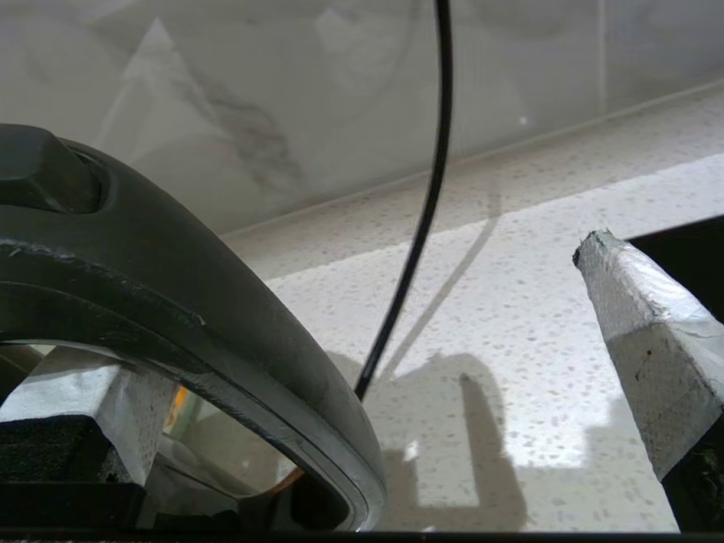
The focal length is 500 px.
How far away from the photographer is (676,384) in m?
0.083

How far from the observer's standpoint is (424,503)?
0.792 ft

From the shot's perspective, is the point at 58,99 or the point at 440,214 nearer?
the point at 58,99

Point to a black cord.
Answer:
(434, 186)

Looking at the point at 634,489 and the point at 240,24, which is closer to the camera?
the point at 634,489

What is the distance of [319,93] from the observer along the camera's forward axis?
302 millimetres

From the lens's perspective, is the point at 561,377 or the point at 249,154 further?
the point at 249,154

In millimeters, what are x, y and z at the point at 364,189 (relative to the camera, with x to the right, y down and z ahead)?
(2, -58, 354)

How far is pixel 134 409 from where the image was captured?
8.4 centimetres

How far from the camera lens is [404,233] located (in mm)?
365

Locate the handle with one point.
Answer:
(163, 253)

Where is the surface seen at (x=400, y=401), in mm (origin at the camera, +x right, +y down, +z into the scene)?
(22, 74, 282)

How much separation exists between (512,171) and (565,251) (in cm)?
6.8

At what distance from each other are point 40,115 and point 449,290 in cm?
27.7

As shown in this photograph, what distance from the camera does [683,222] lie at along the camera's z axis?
0.299m

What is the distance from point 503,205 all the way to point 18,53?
31.9 cm

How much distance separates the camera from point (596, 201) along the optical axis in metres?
0.339

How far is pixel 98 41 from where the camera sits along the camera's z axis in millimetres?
271

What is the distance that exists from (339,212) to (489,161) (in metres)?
0.111
